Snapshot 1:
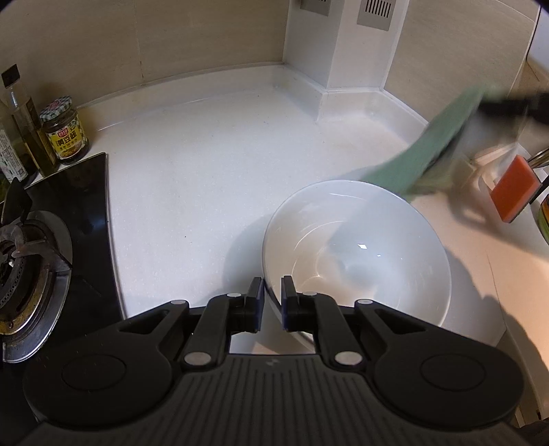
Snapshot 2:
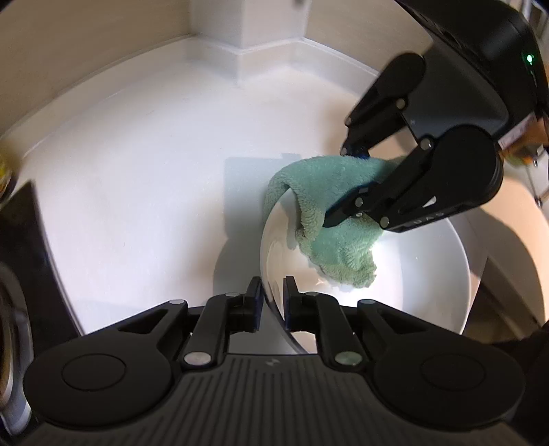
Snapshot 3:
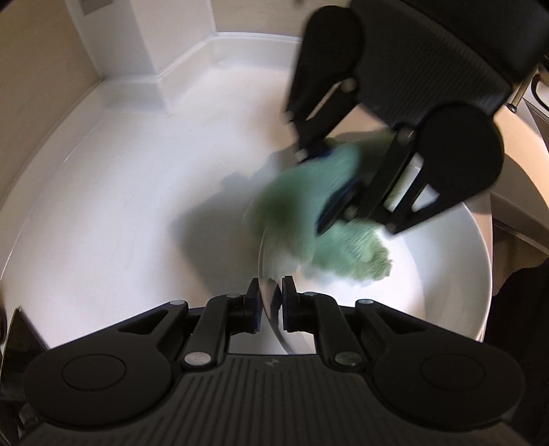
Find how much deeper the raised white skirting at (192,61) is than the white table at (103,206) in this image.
3.6 inches.
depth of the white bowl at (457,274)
7.1 inches.
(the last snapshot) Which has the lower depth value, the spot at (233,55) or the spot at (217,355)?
The spot at (217,355).
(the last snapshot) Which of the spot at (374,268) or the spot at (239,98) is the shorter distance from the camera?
The spot at (374,268).
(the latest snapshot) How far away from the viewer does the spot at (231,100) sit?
13.9 inches.
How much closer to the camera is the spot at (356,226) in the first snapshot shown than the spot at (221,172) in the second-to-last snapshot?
4.3 inches.
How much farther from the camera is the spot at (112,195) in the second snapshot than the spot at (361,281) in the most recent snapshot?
3.9 inches.
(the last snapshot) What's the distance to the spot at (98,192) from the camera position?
11.3 inches.
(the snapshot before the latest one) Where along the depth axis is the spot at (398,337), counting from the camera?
2.6 inches.
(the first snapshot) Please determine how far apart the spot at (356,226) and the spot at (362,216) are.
0.4 inches.
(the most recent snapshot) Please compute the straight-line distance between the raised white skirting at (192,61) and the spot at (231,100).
5.1 inches.
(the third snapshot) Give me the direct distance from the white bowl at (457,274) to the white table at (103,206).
15.9 inches.
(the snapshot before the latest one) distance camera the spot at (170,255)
10.9 inches.
